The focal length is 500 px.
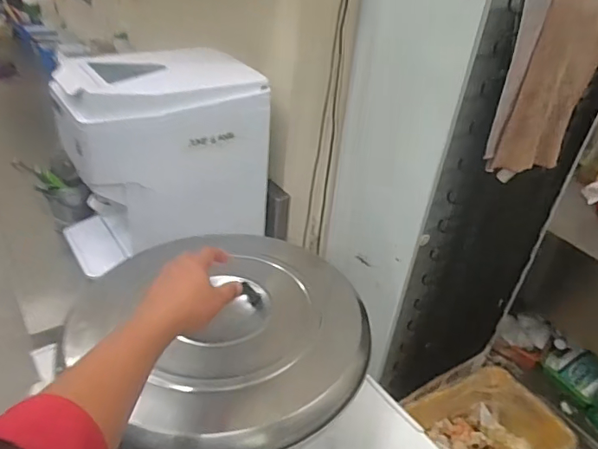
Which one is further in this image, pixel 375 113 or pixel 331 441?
pixel 375 113

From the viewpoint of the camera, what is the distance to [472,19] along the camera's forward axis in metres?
0.895

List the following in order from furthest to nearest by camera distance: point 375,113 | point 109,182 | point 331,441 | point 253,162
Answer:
point 375,113, point 253,162, point 109,182, point 331,441

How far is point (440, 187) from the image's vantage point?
1071mm

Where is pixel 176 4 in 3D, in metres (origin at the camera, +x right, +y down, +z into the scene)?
(-0.411, -0.734, 1.692)

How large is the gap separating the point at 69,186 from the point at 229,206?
415 millimetres

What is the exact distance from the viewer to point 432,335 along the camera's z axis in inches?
59.36

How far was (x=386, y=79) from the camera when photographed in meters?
1.176

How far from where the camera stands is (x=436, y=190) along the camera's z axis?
3.544ft

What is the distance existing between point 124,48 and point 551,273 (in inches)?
70.33

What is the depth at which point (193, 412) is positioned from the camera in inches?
30.52

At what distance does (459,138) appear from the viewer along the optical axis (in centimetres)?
100.8

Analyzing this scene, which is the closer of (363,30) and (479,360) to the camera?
(363,30)

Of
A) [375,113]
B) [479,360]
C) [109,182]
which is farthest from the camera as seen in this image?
[479,360]

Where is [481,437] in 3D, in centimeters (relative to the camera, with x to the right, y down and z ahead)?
(62.7, 73.0, 171.8)

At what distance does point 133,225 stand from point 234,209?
207 mm

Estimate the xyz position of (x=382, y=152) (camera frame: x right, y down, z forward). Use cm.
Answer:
(20.7, -17.8, 124.9)

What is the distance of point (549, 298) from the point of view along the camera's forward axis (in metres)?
1.943

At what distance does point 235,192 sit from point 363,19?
1.600 feet

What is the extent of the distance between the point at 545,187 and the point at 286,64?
0.858m

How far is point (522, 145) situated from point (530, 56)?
192 millimetres

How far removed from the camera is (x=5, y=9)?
7.947 ft

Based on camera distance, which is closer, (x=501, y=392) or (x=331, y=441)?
(x=331, y=441)
